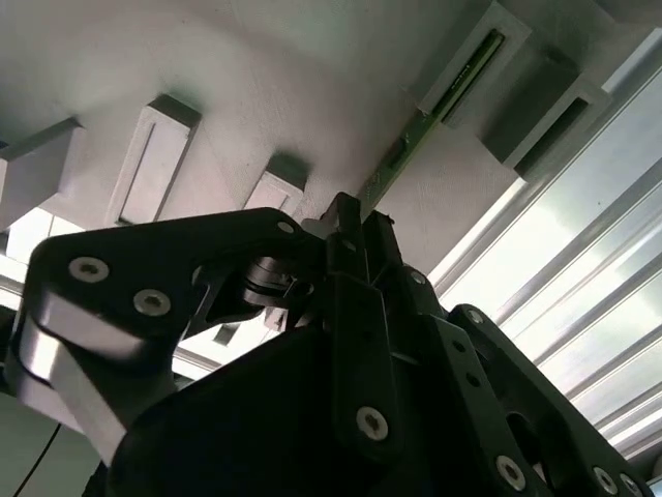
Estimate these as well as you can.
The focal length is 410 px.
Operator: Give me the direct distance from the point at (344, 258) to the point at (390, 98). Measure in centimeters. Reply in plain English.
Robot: It's about 7.0cm.
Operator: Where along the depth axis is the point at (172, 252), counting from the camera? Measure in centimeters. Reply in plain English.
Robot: The camera is 8.6cm from the point at (172, 252).
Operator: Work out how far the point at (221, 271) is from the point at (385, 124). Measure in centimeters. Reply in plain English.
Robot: Around 9.2cm.
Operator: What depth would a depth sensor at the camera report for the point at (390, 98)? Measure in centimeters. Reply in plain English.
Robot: Its depth is about 15.1cm.
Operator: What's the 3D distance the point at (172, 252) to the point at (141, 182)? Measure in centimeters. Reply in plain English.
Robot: Looks like 8.9cm.
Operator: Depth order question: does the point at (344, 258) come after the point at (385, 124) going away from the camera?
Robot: nope
